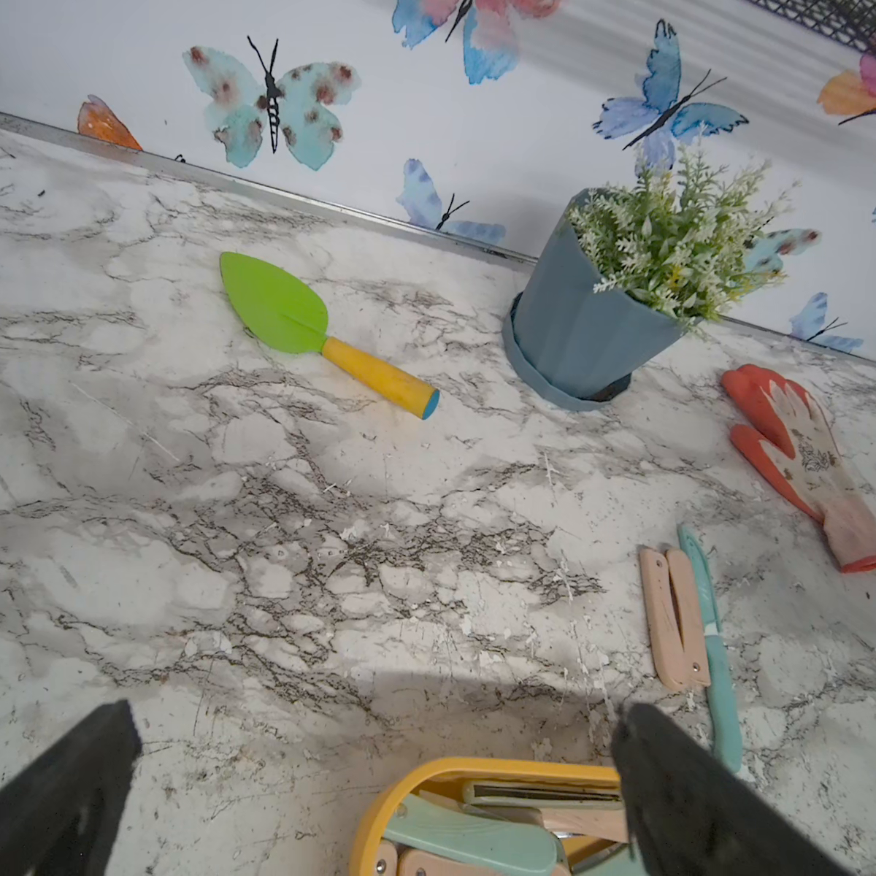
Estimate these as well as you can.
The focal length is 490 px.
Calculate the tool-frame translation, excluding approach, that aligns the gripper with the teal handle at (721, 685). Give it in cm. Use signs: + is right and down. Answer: [26.4, 22.5]
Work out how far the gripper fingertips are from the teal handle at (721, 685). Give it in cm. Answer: 39.5
